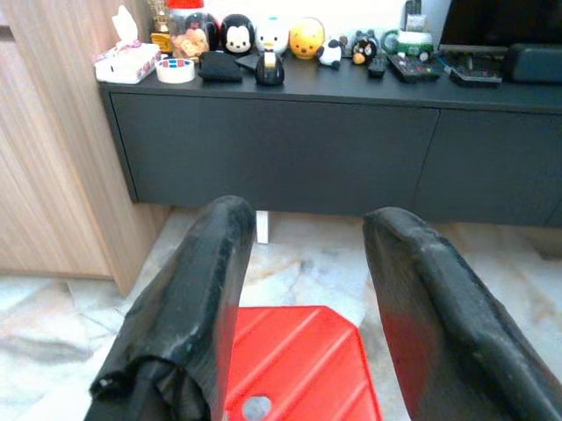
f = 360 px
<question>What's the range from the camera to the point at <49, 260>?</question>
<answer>94.6 cm</answer>
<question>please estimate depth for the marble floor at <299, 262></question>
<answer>116.0 cm</answer>
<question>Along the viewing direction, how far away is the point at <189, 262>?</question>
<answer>6.4 cm</answer>
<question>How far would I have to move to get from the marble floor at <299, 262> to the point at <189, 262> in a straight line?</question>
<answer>111.2 cm</answer>
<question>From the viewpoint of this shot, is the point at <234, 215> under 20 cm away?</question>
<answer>Yes</answer>
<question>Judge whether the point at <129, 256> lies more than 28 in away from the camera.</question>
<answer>Yes</answer>
